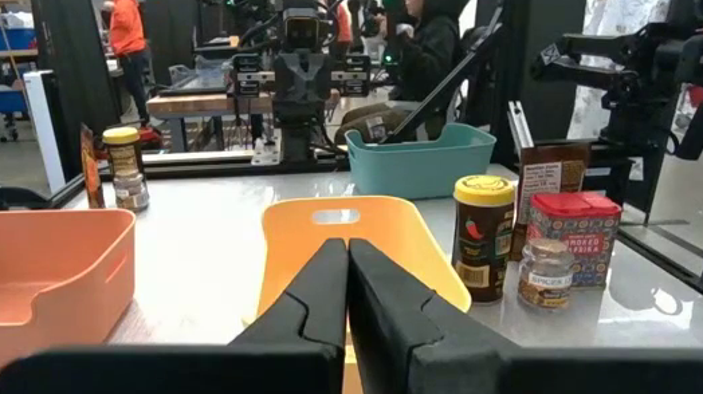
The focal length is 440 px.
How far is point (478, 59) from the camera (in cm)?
72.6
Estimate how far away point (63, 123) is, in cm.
271.9
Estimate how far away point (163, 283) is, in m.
0.45
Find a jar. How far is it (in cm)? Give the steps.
Pixel: (546, 256)
Edge pixels: (543, 308), (548, 239)
Apparent span = sqrt((548 - 543)**2 + (308 - 239)**2) = 69 px
True span ~ 6.1 cm
Distance from the camera = focal length * true span / apparent span = 440 * 6.1 / 69 = 38.9 cm
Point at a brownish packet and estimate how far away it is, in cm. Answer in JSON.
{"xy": [553, 168], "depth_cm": 42.0}
